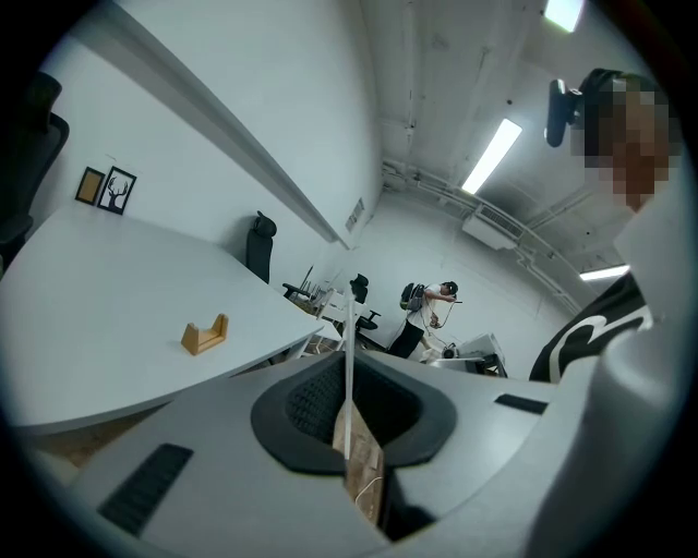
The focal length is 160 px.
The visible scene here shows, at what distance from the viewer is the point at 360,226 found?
9.681 feet

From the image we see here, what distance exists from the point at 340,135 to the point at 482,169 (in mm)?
1567

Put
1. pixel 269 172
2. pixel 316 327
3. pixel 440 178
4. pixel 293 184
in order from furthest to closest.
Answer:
pixel 440 178 → pixel 293 184 → pixel 269 172 → pixel 316 327

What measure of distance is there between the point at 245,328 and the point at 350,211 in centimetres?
226.5

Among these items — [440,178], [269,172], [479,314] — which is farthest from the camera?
[479,314]

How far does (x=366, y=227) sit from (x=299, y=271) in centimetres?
168.5

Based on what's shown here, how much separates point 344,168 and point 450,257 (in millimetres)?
2424

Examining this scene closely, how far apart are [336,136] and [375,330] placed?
2.909 meters

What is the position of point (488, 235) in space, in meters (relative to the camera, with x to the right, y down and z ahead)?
(2.451, -0.711, 2.314)

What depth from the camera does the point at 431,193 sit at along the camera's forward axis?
2644 millimetres

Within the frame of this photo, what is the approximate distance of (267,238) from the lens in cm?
129.3

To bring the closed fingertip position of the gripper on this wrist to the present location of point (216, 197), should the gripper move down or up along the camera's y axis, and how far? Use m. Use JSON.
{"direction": "up", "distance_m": 0.558}

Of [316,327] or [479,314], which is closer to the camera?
[316,327]

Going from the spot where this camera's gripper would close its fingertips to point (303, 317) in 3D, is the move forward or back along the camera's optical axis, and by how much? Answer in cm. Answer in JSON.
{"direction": "forward", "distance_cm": 60.7}

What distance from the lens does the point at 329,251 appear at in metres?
2.665

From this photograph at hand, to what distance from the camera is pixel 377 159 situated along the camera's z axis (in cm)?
222.5

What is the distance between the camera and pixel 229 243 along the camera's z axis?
3.539 ft

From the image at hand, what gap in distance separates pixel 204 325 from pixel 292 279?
1830mm

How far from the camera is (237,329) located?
0.368 m

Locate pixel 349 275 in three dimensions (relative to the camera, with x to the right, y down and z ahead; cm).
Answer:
(4.4, -2.9, 310.6)

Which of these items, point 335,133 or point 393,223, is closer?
point 335,133

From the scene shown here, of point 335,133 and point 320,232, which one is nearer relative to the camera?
point 335,133

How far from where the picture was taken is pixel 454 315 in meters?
2.650

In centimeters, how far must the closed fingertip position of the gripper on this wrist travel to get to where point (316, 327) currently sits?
61.9

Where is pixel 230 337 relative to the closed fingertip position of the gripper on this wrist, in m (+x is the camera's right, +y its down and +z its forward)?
(-0.280, 0.089, 0.215)

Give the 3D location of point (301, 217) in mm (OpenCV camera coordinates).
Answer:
(-491, -640, 1683)

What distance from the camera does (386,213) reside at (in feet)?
10.115
